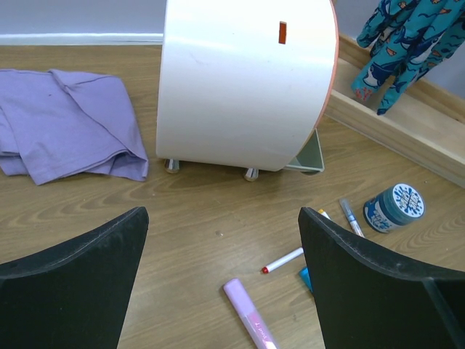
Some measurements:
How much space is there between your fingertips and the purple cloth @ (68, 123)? 34.2 cm
